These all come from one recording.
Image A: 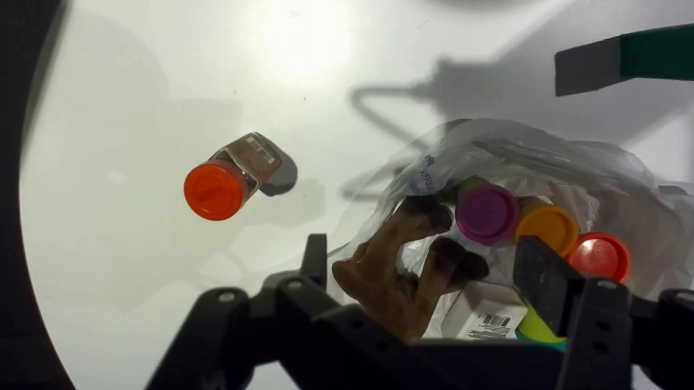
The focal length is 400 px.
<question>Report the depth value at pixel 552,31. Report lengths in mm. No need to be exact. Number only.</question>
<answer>332</answer>
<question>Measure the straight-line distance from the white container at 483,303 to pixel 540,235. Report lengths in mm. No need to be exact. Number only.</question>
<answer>79</answer>
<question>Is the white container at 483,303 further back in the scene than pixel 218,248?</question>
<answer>No</answer>
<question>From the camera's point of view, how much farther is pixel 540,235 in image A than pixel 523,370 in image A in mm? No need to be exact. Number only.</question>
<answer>250</answer>
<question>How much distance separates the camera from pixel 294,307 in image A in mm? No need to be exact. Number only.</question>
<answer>109</answer>
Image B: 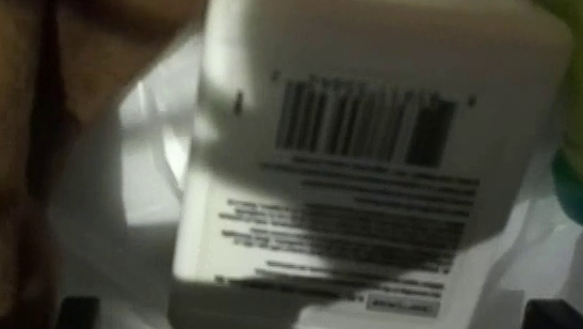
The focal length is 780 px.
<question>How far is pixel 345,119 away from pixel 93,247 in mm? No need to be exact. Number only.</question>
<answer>68</answer>
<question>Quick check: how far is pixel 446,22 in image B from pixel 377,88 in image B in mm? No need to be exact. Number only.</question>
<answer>13</answer>
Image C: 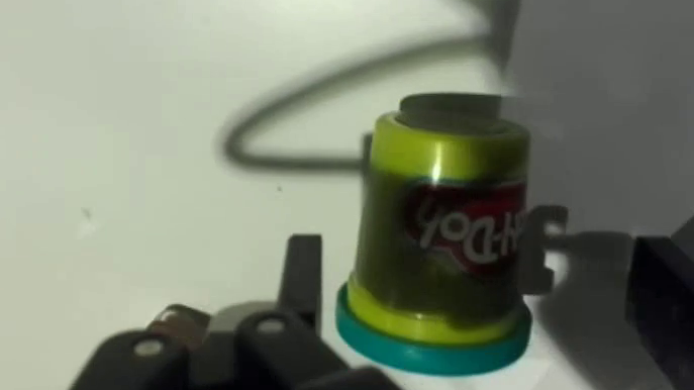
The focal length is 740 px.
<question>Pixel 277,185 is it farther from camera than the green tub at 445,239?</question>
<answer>Yes</answer>
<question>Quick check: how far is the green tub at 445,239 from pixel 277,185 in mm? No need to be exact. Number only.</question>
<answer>69</answer>
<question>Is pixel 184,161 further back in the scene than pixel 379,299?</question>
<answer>Yes</answer>
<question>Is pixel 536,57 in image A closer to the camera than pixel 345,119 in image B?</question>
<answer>No</answer>
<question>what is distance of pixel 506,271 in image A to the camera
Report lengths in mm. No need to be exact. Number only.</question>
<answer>394</answer>
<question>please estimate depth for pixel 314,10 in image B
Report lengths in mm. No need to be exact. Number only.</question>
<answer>117</answer>
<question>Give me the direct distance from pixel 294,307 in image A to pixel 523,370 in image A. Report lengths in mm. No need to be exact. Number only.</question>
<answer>58</answer>
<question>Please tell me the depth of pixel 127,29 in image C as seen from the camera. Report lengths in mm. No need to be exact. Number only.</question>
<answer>208</answer>
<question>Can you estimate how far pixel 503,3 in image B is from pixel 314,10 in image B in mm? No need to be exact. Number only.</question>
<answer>31</answer>
